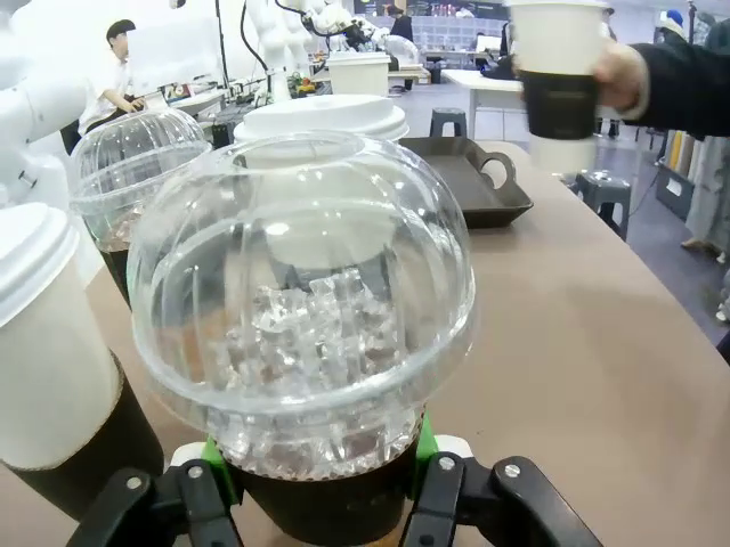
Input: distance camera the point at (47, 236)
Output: 103 mm
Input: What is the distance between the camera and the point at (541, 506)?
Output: 83 mm
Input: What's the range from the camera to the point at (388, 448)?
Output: 105 mm
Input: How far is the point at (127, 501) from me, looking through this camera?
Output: 83 mm
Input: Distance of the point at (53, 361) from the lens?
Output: 105 mm
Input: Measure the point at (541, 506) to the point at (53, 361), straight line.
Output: 148 mm
